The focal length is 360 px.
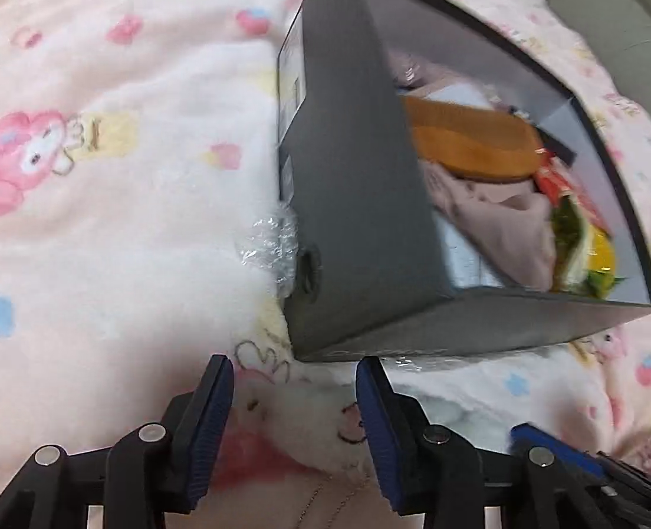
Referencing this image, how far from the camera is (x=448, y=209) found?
0.570 feet

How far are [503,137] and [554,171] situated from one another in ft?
0.237

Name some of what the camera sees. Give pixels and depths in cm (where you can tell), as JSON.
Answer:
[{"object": "fleece blanket", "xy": [58, 183], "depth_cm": 13.4}, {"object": "plush toy", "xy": [323, 424], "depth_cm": 14.1}, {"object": "thin chain", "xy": [323, 519]}, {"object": "box", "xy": [354, 219], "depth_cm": 12.6}]

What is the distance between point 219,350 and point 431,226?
0.317 ft

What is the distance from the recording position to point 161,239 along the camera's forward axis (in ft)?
0.485

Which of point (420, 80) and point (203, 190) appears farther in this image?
point (420, 80)

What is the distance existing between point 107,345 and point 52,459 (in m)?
0.066

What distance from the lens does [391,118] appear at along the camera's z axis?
0.361 ft

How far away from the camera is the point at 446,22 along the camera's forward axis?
8.98 inches

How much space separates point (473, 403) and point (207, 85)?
0.254 metres

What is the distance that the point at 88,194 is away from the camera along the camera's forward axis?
139mm

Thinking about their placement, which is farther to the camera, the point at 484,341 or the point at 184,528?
the point at 484,341

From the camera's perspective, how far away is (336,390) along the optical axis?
6.08 inches

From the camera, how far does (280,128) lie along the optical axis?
0.205 meters

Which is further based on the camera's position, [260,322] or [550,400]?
[550,400]

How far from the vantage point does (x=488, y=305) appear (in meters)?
0.101

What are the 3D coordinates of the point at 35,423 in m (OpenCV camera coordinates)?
(-0.104, 0.058, 0.090)

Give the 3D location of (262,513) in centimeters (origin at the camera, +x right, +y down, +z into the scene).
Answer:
(-2.2, 9.6, 11.5)
